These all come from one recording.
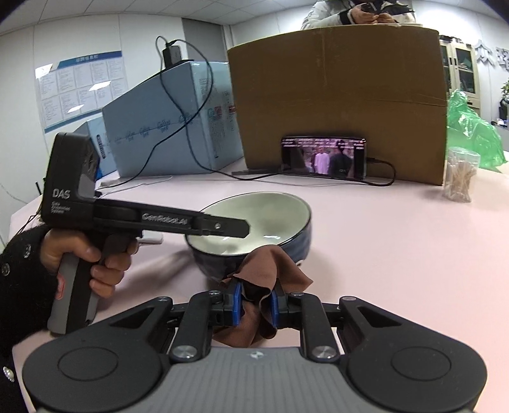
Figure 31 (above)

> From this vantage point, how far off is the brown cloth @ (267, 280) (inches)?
4.6
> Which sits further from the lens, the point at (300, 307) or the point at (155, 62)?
point at (155, 62)
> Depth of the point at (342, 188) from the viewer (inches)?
14.4
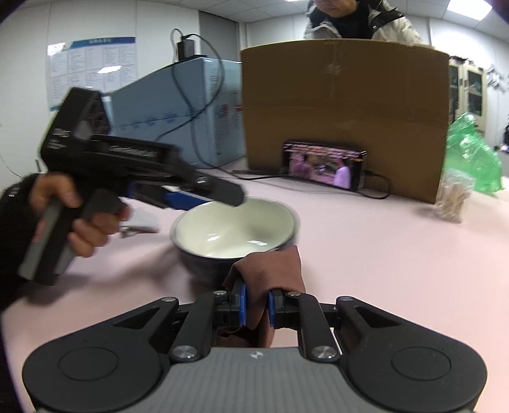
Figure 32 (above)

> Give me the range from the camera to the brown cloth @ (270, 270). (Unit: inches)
4.6
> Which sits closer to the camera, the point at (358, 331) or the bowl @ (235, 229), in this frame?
point at (358, 331)
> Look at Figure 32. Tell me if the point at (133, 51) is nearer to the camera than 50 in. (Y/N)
N
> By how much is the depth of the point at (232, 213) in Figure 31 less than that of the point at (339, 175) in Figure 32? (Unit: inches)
5.9
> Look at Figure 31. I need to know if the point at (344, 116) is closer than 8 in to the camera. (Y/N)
N
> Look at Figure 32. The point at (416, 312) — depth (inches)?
6.5
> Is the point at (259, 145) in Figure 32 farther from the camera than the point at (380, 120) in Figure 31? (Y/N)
Y
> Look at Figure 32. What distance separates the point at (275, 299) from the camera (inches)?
3.9
